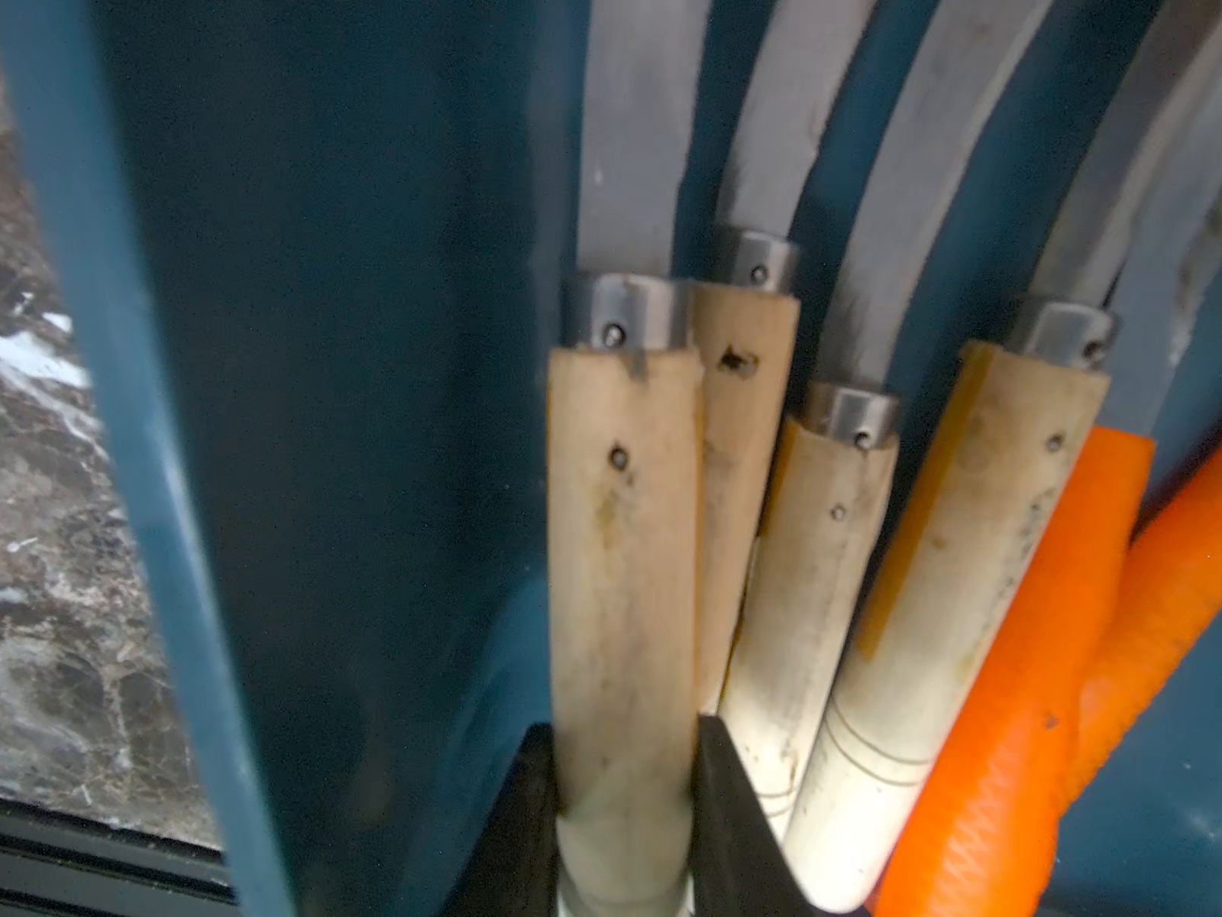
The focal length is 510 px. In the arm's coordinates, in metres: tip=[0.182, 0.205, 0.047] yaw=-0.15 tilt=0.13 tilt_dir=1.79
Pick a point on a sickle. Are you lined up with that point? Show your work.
Sickle: pixel (621, 555)
Going straight down, the gripper lands at: (630, 749)
Error right in the image ≈ 0.000 m
Error up in the image ≈ 0.047 m
Image right, in the arm's axes = (cos(yaw), sin(yaw)) = (cos(-0.15), sin(-0.15)) = (0.989, -0.149)
Image up, in the arm's axes = (-sin(yaw), cos(yaw)) = (0.149, 0.989)
Move = error right × image right + error up × image up = 0.000 × (0.989, -0.149) + 0.047 × (0.149, 0.989) = (0.007, 0.046) m
New position = tip + move = (0.182, 0.205) + (0.007, 0.046) = (0.189, 0.251) m
Distance to move = √(0.007² + 0.046²) = 0.047 m
Lined up (within 0.02 m)? 0.047 ≥ 0.02, so no
